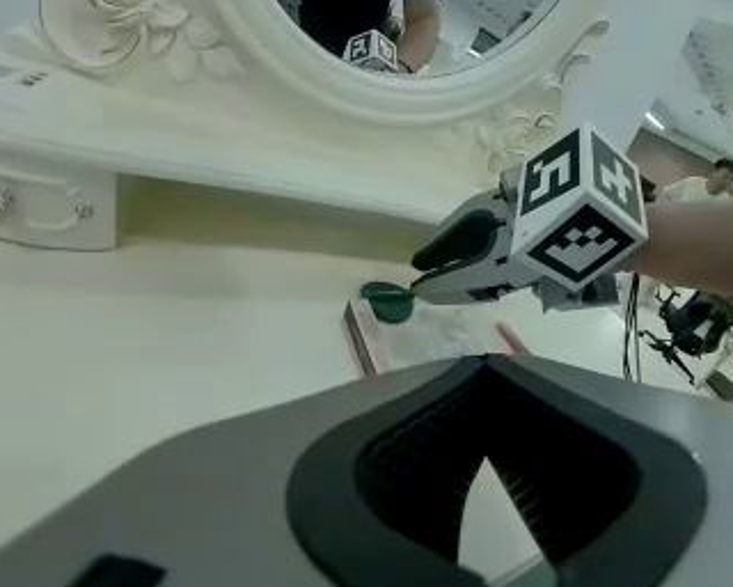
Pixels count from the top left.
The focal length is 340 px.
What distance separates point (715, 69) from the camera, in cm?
188.4 cm
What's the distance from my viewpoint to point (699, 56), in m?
1.884 m
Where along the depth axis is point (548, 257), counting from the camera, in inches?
7.7 in
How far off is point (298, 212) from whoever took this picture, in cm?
43.5 cm
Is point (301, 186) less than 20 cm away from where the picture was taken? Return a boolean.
False
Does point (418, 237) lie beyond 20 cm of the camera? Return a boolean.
True
